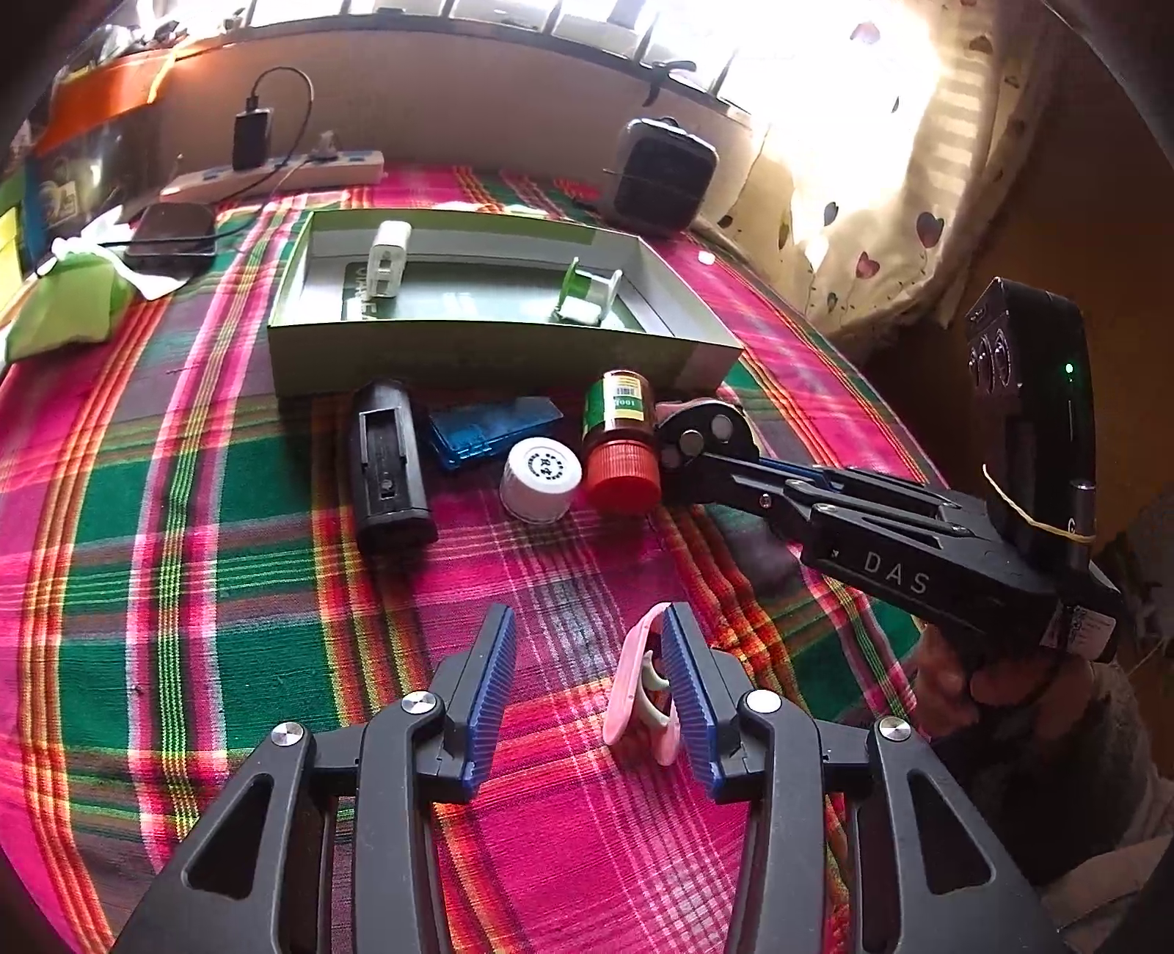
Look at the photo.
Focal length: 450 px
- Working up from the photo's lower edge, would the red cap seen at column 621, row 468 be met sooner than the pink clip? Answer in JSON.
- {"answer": "no"}
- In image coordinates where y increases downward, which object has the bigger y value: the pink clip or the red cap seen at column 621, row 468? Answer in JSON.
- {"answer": "the pink clip"}
